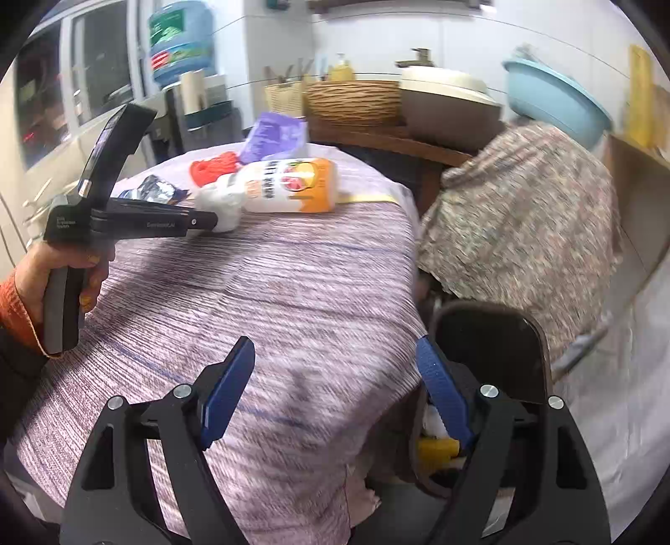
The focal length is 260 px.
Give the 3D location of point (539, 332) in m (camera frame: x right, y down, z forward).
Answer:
(0.323, 0.097, 0.308)

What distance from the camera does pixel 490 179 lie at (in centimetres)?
46.1

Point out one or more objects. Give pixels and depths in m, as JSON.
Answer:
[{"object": "dark bin", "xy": [494, 348], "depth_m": 0.388}, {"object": "wad", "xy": [224, 209], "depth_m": 0.241}]

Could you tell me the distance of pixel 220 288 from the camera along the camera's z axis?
7.94 inches

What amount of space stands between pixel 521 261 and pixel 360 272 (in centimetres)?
52.5

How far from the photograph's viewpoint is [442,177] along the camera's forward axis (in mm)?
554

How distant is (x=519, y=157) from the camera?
394 mm

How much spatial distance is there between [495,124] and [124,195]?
0.734 metres

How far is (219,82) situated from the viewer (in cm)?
75.3

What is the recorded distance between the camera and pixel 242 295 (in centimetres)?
19.7

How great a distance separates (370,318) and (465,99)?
0.487 m

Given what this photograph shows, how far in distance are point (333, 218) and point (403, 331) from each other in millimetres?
148

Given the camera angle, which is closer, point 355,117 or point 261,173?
point 261,173

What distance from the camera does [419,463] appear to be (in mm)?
213

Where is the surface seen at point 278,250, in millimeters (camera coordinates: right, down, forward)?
(-54, -20, 236)

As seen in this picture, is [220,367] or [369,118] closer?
[220,367]

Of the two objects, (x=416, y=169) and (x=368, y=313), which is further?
(x=416, y=169)

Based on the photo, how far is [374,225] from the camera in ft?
0.859
